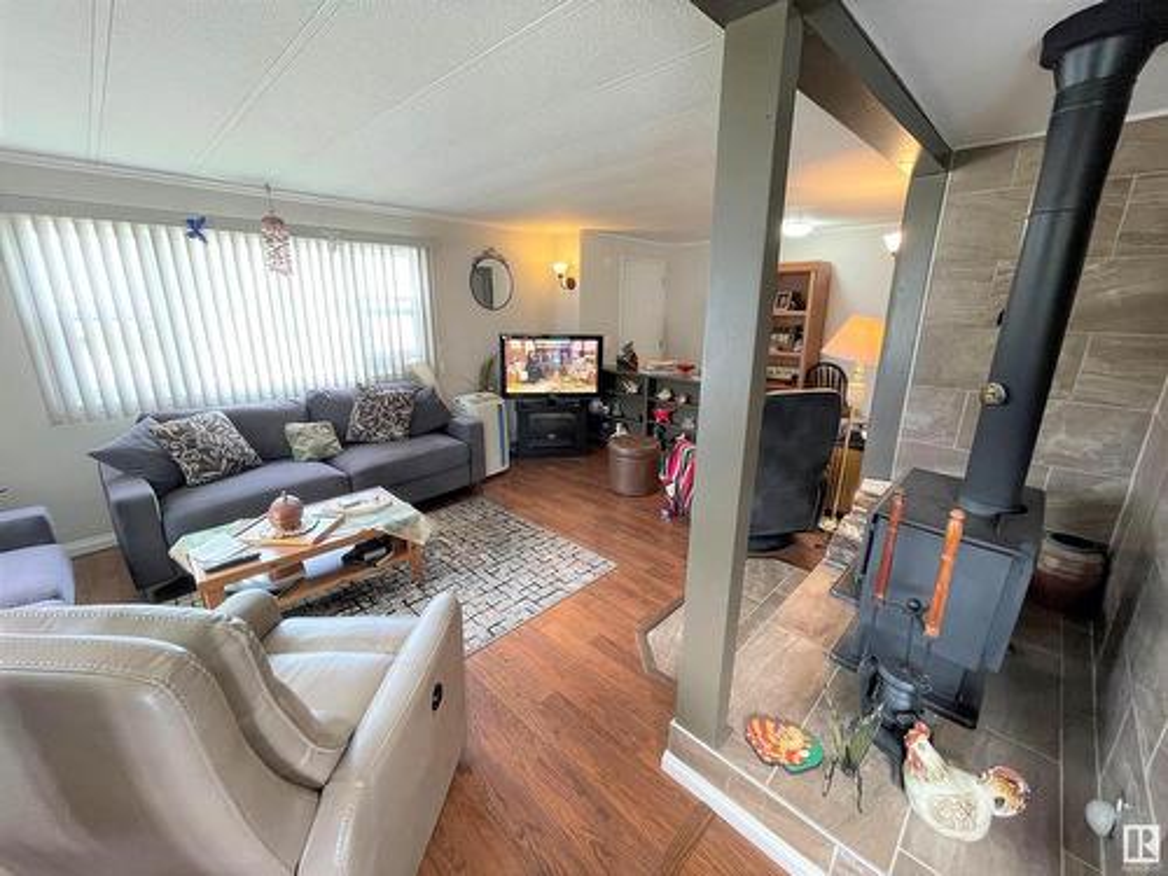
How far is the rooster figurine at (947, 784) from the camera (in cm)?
122.1
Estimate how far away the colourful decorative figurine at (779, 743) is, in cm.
142.8
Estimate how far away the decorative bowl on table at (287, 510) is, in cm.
216.2
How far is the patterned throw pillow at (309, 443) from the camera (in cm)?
317.4
